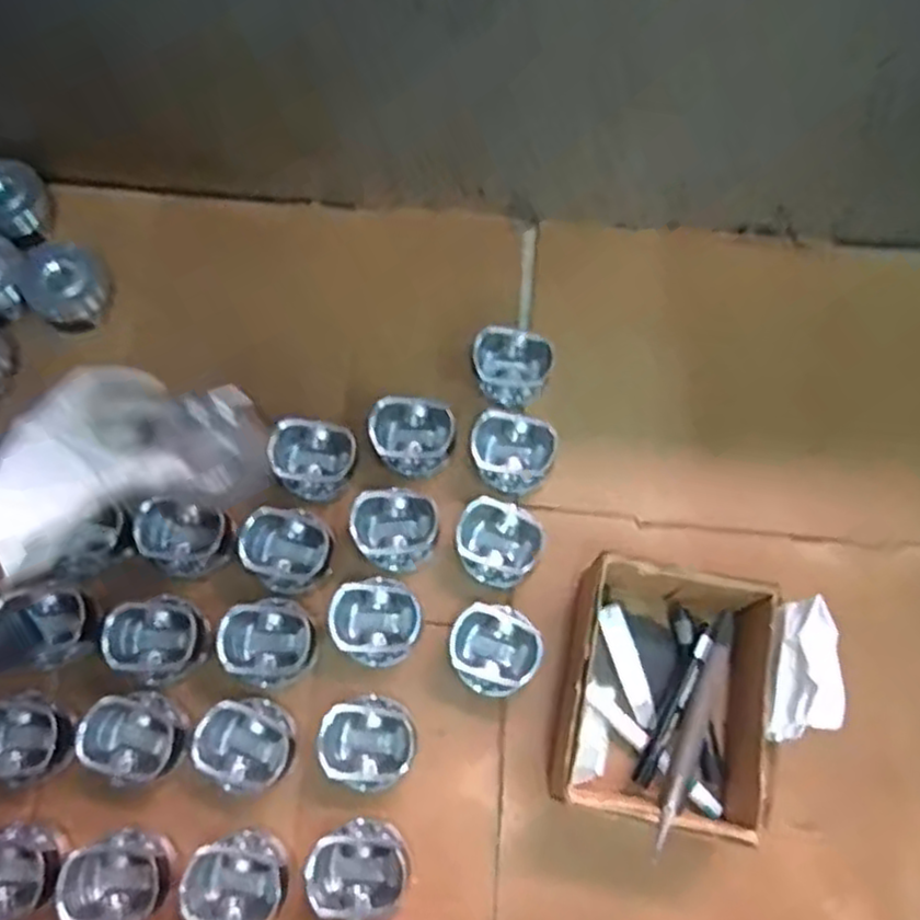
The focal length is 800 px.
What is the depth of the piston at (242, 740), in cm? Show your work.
Endpoints: (190, 745), (295, 745)
Actual size ≈ 8.9 cm
Apparent size = 295 − 190 = 105 px
Distance = focal length × actual size ÷ apparent size = 800 × 8.9 ÷ 105 = 67.8 cm
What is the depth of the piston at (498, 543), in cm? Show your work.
Endpoints: (497, 499), (497, 589)
Actual size ≈ 8.1 cm
Apparent size = 589 − 499 = 90 px
Distance = focal length × actual size ÷ apparent size = 800 × 8.1 ÷ 90 = 72.0 cm
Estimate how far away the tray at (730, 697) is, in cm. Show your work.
Endpoints: (692, 571), (651, 822)
Actual size ≈ 21.1 cm
Apparent size = √((692 − 651)² + (822 − 571)²) = 254 px
Distance = focal length × actual size ÷ apparent size = 800 × 21.1 ÷ 254 = 66.5 cm
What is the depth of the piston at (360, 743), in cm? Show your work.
Endpoints: (315, 743), (416, 743)
Actual size ≈ 8.5 cm
Apparent size = 416 − 315 = 101 px
Distance = focal length × actual size ÷ apparent size = 800 × 8.5 ÷ 101 = 67.3 cm
